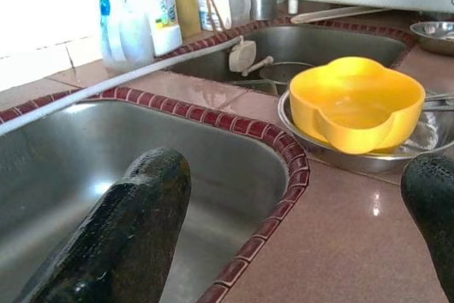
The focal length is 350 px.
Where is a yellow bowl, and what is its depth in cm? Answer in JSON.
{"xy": [354, 104], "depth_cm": 33.3}
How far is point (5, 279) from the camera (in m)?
0.375
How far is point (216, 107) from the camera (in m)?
0.389
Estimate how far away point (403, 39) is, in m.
0.662
